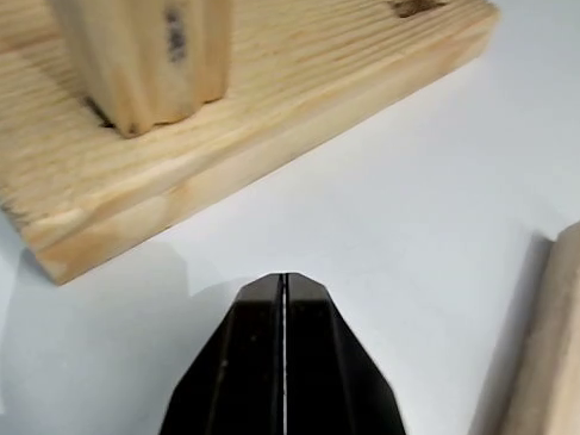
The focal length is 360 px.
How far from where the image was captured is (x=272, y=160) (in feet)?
0.43

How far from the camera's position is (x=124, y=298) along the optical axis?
101 mm

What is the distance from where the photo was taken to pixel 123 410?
8.5cm

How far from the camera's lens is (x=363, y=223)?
0.13 meters

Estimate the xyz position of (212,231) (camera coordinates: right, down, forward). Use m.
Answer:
(-0.025, 0.005, 0.117)

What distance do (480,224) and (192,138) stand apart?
110 mm

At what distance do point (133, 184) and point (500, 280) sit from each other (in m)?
0.12

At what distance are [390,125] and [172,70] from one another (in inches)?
3.88

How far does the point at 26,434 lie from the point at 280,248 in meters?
0.08

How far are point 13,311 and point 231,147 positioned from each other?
0.07 metres

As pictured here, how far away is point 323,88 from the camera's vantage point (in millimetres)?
130

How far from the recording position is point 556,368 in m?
0.09

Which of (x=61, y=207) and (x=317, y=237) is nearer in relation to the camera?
(x=61, y=207)

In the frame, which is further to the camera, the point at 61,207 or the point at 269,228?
the point at 269,228

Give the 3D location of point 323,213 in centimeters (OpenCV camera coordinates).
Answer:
(1.2, -0.1, 13.0)

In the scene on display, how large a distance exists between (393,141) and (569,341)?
0.10m

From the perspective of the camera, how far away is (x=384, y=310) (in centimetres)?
11.4

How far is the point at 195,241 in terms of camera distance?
0.11 m

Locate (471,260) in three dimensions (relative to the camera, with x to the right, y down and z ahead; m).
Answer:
(0.066, 0.016, 0.130)

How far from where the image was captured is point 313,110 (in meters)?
0.13
